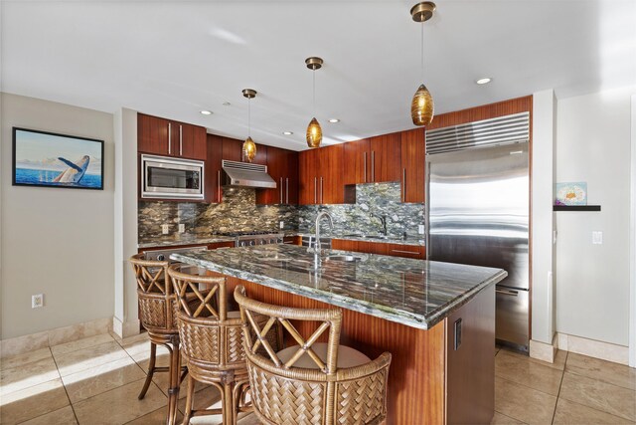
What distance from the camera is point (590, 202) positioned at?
113 inches

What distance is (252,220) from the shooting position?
5.25 metres

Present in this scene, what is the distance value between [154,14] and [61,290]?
2851 mm

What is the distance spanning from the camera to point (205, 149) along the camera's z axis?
4.01m

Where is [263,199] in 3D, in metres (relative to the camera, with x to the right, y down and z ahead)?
(-0.90, -0.21, 5.17)

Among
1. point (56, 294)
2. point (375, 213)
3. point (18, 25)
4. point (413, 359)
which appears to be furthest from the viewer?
point (375, 213)

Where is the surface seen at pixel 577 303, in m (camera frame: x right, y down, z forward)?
(2.44, 0.85, 2.92)

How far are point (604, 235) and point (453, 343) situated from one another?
255 cm

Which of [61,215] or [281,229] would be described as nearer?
[61,215]

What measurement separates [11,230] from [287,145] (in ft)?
11.3

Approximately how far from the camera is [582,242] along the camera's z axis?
114 inches

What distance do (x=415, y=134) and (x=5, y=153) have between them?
4.28 metres

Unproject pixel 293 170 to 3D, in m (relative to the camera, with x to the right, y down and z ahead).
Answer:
(-0.43, -0.74, 5.50)

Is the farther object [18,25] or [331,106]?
[331,106]

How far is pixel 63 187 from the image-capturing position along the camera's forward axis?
309 centimetres

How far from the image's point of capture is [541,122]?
287cm

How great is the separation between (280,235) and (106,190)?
237 centimetres

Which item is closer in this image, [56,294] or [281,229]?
[56,294]

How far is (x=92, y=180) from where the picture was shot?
326 cm

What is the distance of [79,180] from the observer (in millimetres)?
3176

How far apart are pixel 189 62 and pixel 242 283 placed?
64.3 inches

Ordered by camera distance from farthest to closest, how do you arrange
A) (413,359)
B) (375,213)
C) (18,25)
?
(375,213), (18,25), (413,359)

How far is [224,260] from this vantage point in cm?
201
